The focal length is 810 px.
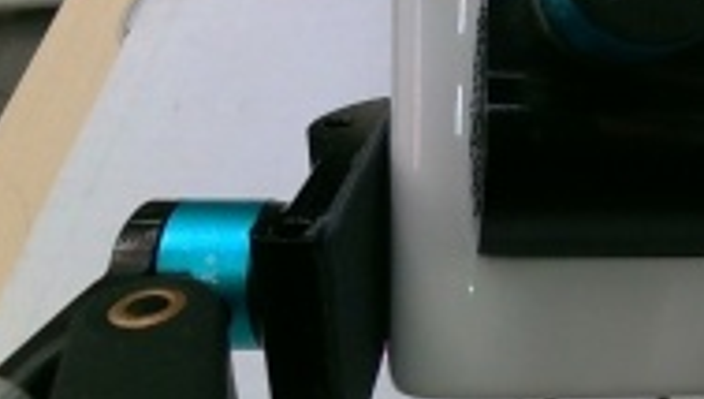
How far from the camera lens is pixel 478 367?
89 millimetres

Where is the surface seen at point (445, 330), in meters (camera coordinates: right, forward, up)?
(0.011, 0.090, -0.014)

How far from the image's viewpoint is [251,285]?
84 millimetres

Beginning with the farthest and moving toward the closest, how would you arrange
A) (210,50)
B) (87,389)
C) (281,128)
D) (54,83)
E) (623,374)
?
(54,83) → (210,50) → (281,128) → (623,374) → (87,389)

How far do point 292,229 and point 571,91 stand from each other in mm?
30

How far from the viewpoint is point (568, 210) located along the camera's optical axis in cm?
8.3

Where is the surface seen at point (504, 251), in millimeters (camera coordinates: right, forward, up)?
(17, 89, -6)

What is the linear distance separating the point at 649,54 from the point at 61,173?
350mm

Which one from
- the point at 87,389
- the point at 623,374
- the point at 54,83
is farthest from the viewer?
the point at 54,83

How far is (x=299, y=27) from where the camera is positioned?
34.9 centimetres

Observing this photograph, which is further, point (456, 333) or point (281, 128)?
point (281, 128)

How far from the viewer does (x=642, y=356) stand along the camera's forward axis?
87mm

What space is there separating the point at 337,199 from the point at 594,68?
0.03 meters

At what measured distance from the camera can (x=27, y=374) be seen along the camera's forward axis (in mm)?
76

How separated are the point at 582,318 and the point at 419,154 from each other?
0.03m

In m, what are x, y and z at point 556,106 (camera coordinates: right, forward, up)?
(0.020, 0.079, 0.009)

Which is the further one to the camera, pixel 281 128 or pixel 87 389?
pixel 281 128

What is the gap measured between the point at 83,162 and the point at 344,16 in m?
0.13

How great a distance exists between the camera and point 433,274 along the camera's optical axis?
91 mm

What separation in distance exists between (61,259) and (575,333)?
1.007 ft

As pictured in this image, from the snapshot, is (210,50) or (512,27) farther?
(210,50)

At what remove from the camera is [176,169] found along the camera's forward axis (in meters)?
0.35

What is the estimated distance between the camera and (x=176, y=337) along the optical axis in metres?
0.07
